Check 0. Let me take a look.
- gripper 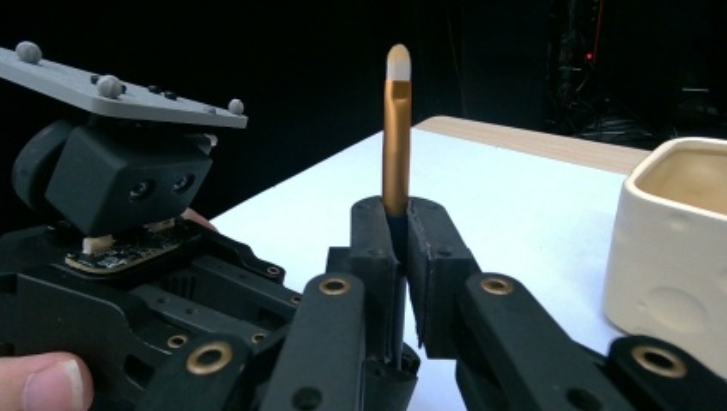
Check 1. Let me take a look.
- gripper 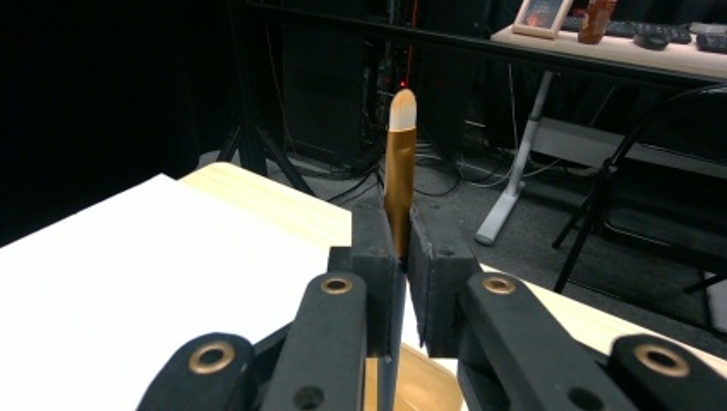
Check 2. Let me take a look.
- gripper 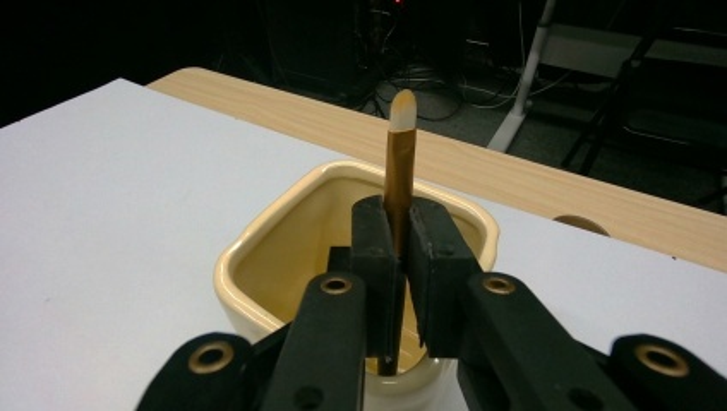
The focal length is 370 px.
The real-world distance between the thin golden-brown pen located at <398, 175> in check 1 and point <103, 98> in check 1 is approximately 135 cm.
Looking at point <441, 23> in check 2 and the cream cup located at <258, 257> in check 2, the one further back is point <441, 23> in check 2.
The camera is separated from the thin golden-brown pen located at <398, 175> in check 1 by 10 cm.
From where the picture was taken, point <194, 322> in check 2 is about 23 cm away.
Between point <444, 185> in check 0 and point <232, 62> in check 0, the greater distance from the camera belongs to point <232, 62> in check 0.
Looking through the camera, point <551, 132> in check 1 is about 141 cm away.
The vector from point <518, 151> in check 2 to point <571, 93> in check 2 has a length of 58 cm.
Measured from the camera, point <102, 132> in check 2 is 38 cm away.
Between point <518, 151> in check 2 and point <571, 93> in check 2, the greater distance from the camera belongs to point <571, 93> in check 2.
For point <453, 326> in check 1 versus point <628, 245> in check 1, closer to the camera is point <453, 326> in check 1.
